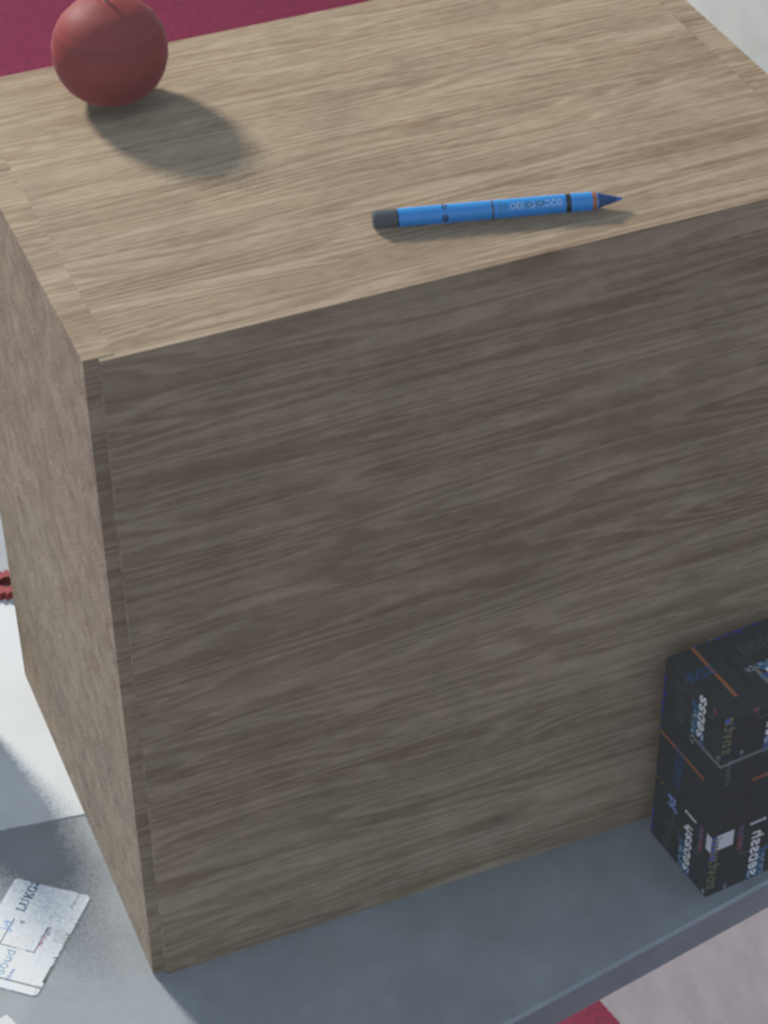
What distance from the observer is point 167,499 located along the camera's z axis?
4.079 feet

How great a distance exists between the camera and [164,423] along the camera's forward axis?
1212 mm

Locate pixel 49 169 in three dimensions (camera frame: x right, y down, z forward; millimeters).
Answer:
(-189, -193, 1314)

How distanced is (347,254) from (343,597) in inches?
8.24

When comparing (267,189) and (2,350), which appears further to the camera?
(2,350)

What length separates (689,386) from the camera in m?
1.346

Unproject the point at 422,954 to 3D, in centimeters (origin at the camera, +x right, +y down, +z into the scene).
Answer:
(2.5, 28.3, 149.0)

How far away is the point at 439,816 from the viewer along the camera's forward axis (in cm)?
149.0

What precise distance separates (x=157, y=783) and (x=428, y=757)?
0.180 m

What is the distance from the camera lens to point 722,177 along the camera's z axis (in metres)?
1.299

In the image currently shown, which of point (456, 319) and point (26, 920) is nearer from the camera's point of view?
point (456, 319)

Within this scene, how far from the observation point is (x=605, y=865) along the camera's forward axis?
1.546 m

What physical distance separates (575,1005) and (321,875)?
181 mm

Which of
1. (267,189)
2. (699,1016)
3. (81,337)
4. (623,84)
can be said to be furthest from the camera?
(699,1016)

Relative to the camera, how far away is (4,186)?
4.264 feet

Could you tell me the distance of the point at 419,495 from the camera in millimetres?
1314

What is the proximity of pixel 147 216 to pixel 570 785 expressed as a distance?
1.610 ft
